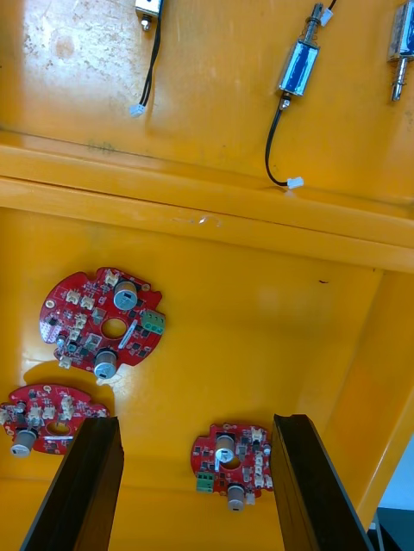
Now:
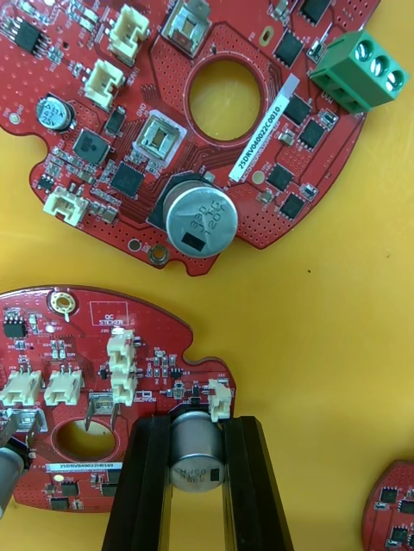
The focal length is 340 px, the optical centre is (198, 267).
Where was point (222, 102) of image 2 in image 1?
[114, 325]
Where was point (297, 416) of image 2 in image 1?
[156, 419]
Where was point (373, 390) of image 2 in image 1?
[185, 410]
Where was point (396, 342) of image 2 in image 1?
[191, 393]
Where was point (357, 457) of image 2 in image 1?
[184, 435]
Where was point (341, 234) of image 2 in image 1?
[163, 359]
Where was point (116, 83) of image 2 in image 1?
[78, 334]
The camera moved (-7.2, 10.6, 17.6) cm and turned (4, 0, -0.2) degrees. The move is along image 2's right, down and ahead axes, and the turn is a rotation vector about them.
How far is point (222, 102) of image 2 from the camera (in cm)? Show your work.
Same point in image 1: (114, 325)
Lens distortion: small
Corrected for the turn = (114, 325) rotated by (-4, 0, 0.2) degrees = (113, 349)
Shift in y = 349 - 102 = 247 px
Pixels from centre = 349 - 267 = 82 px
Depth = (focal length * move down - pixels from centre * move ahead) / shift = (340 * 10.6 - 82 * 17.6) / 247 = (3604 - 1443.2) / 247 = 2160.8 / 247 = 8.7 cm
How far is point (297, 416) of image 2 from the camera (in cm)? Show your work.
Same point in image 1: (156, 419)
Lens distortion: small
Corrected for the turn = (156, 419) rotated by (-4, 0, 0.2) degrees = (154, 448)
Shift in x = 154 - 297 = -143 px
Pixels from centre = 154 - 198 = -44 px
Depth = (focal length * move right - pixels from centre * move ahead) / shift = (340 * (-7.2) - (-44) * 17.6) / (-143) = (-2448 - (-774.4)) / (-143) = -1673.6 / (-143) = 11.7 cm
